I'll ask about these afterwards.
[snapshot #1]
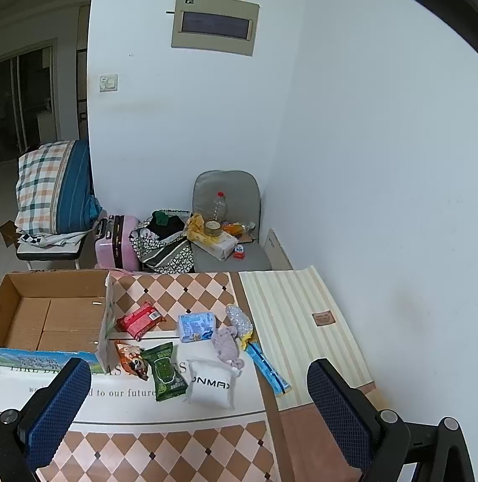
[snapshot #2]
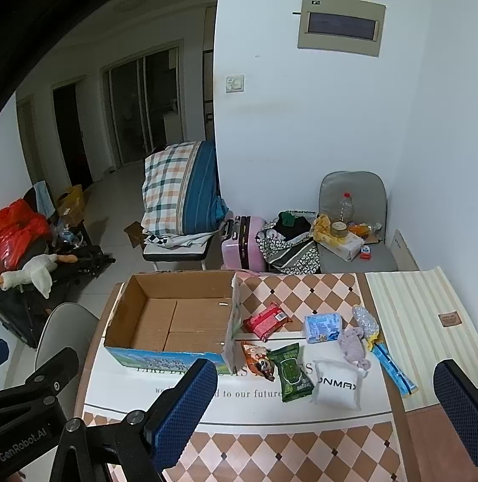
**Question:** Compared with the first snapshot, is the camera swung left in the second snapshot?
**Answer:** yes

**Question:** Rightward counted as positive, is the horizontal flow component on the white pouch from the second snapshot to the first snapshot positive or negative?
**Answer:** negative

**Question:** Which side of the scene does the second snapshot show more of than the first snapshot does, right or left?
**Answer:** left

